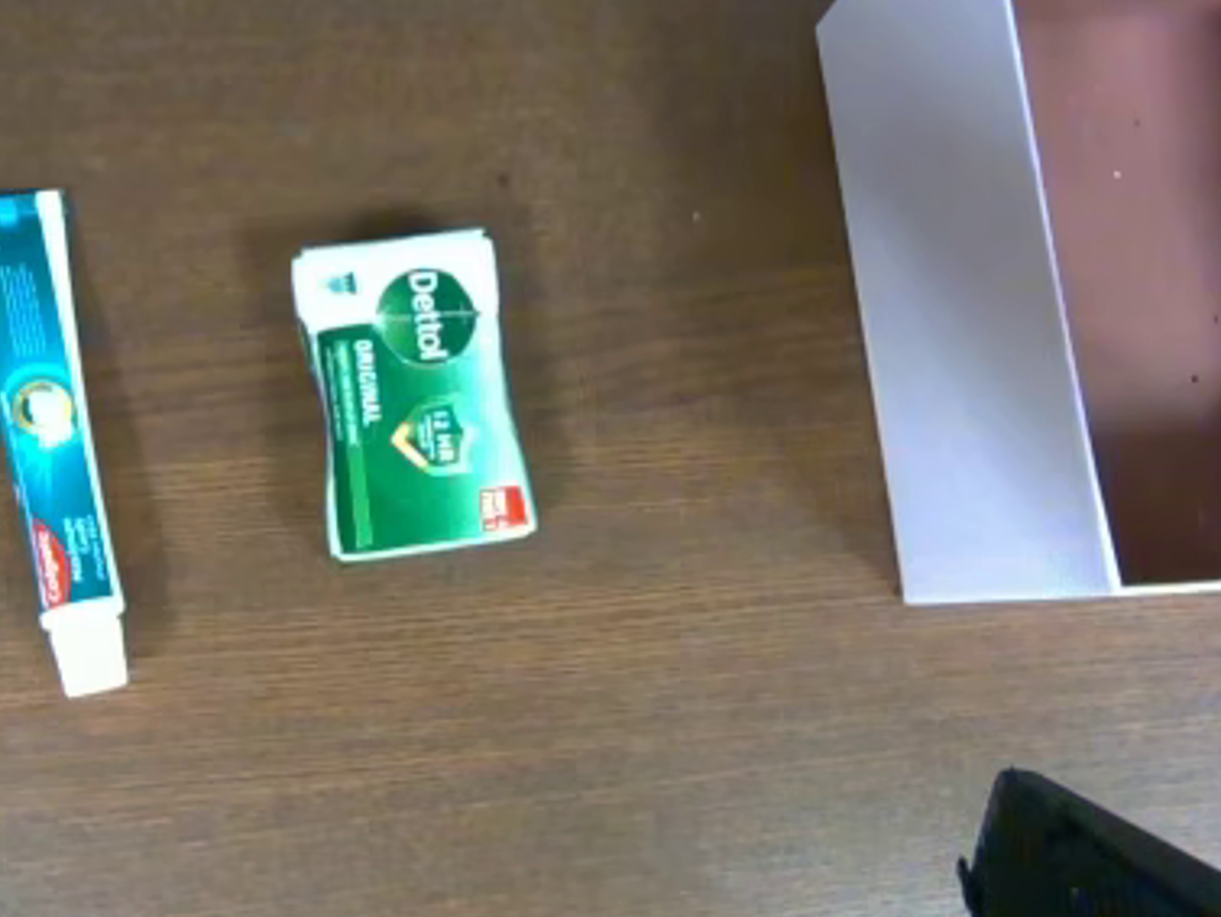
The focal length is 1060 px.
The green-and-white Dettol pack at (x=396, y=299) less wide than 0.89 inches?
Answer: No.
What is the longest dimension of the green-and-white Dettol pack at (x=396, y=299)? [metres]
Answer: 0.085 metres.
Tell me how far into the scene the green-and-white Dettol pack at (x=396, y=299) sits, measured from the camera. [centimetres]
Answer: 28.6 centimetres.
